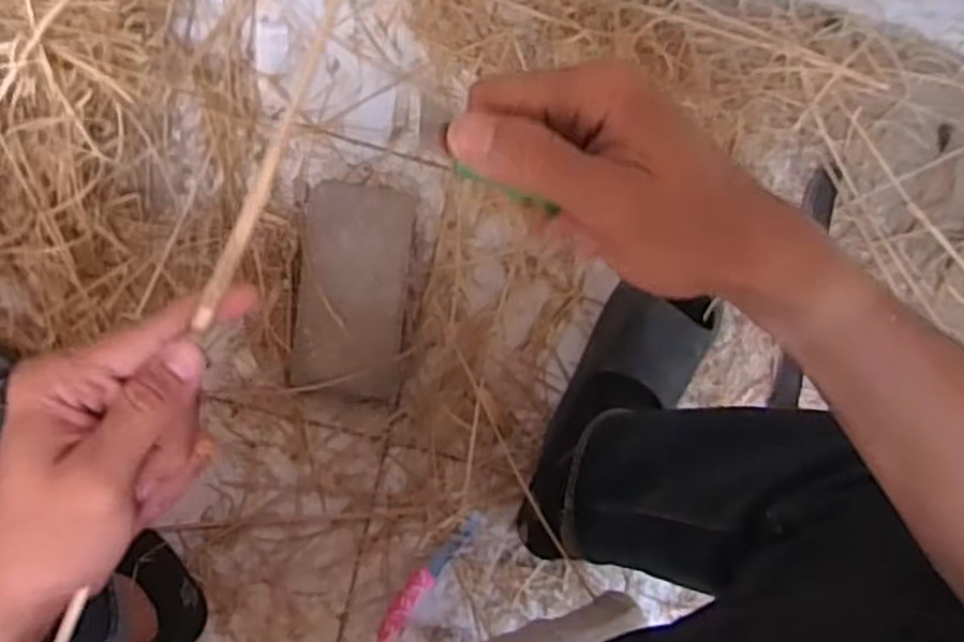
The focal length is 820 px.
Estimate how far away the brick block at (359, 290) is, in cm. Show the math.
Opposite edges: (362, 183), (342, 396)
True size ≈ 21.5 cm
Apparent size = √((362 − 342)² + (396 − 183)²) = 214 px
Distance from the camera = focal length × true size / apparent size = 820 × 21.5 / 214 = 82.4 cm
